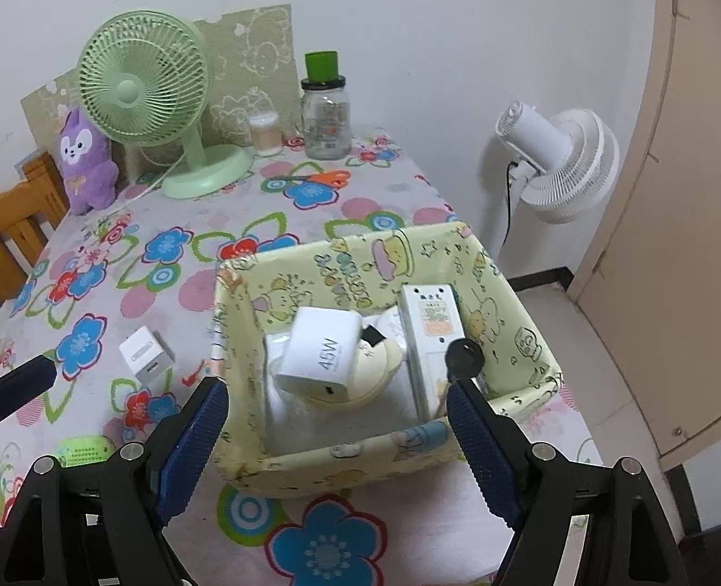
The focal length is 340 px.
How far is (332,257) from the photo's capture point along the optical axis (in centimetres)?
25.0

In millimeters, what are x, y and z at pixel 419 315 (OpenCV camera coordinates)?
(46, 18, 259)

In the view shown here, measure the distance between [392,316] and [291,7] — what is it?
1.881 feet

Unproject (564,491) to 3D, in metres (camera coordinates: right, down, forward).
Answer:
(0.048, 0.045, 0.057)

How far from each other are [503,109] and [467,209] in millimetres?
304

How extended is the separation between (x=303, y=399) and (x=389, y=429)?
7.3 centimetres

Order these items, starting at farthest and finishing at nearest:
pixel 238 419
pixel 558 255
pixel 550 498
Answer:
pixel 558 255, pixel 238 419, pixel 550 498

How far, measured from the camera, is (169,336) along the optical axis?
306mm

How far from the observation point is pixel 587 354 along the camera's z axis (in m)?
1.099

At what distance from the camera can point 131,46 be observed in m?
0.258

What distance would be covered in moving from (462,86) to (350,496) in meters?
0.772

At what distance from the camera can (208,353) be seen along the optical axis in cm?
29.4

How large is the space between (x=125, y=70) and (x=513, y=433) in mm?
507

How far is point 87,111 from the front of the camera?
322mm

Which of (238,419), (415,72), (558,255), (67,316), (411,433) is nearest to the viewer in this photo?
(411,433)

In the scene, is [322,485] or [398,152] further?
[398,152]

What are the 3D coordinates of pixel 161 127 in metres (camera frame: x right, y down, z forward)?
(-0.273, -0.232, 0.367)

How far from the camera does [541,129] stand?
55.3 cm

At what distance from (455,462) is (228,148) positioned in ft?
2.003

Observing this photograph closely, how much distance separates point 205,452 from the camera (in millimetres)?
90

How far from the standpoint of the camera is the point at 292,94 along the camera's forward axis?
0.568 m

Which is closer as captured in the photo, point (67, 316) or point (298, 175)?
point (67, 316)

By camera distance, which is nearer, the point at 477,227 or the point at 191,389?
the point at 191,389
